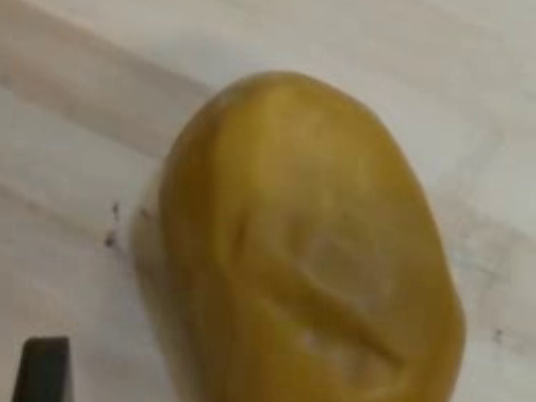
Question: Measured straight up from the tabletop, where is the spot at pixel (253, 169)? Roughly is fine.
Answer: approx. 51 mm

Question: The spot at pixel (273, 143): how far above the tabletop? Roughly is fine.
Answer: approx. 51 mm

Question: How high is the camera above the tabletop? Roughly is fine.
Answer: approx. 294 mm

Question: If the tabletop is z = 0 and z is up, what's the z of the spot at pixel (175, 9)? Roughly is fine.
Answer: approx. 0 mm

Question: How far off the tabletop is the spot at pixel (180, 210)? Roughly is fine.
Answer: approx. 34 mm

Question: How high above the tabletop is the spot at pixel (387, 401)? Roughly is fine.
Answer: approx. 46 mm

